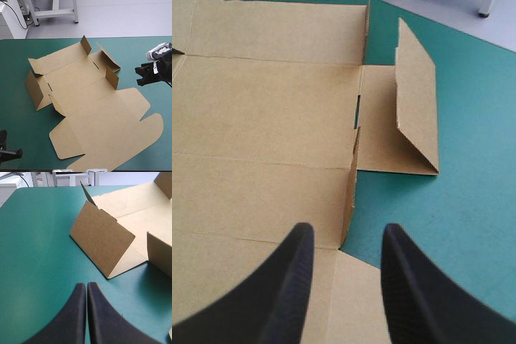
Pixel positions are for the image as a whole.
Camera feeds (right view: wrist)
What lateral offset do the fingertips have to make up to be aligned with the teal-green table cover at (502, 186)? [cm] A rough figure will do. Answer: Right by 18 cm.
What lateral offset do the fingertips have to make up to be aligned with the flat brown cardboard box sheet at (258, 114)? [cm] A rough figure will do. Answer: Left by 12 cm.
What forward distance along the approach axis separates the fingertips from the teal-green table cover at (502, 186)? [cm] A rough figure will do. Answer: 26 cm.
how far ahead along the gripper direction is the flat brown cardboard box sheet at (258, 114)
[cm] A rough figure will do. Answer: 36 cm.
